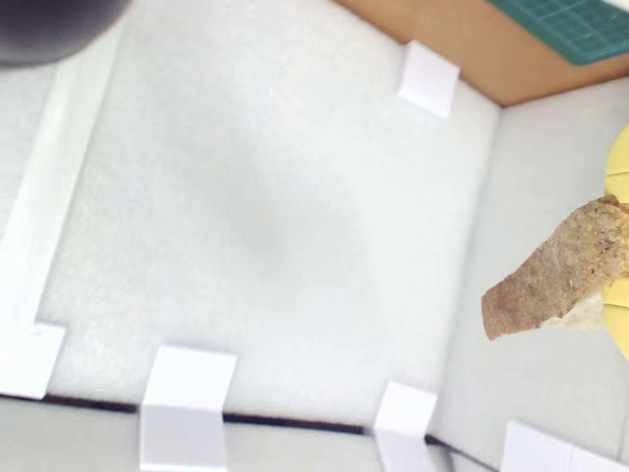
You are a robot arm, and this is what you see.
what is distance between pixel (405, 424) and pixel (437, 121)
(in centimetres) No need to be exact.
36 cm.

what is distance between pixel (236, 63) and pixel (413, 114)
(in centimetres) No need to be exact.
21 cm.

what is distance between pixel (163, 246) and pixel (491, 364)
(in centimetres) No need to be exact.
37 cm.

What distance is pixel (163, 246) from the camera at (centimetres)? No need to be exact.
44 cm.

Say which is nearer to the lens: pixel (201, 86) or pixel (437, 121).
Pixel (201, 86).

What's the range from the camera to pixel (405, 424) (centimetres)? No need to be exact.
55 cm.

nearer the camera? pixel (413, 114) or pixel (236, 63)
Pixel (236, 63).

